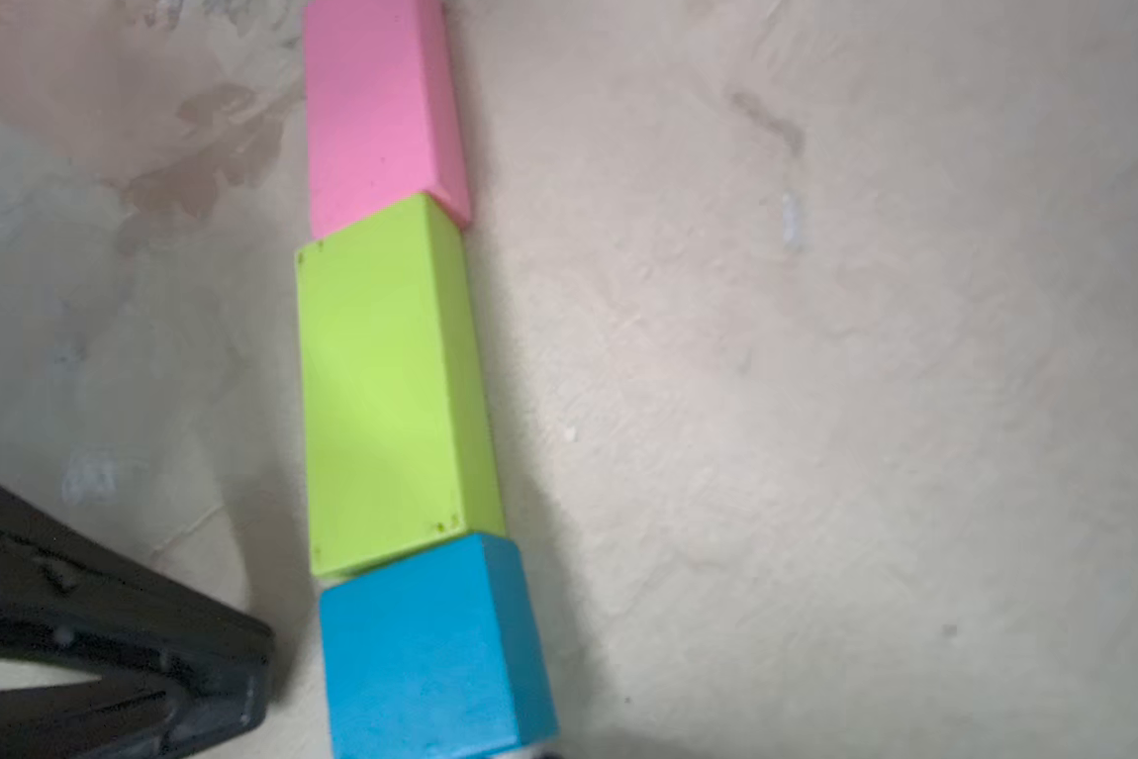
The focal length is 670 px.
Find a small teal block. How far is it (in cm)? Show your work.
Location: (433, 646)
Endpoints: (327, 685), (536, 630)
Apparent size = √((536 - 327)² + (685 - 630)²) = 216 px
Real size ≈ 3.3 cm
Depth = focal length × real size / apparent size = 670 × 3.3 / 216 = 10.2 cm
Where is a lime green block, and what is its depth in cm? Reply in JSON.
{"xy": [401, 461], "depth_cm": 10.7}
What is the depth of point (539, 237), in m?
0.127
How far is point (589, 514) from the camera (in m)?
0.109
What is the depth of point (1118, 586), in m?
0.081
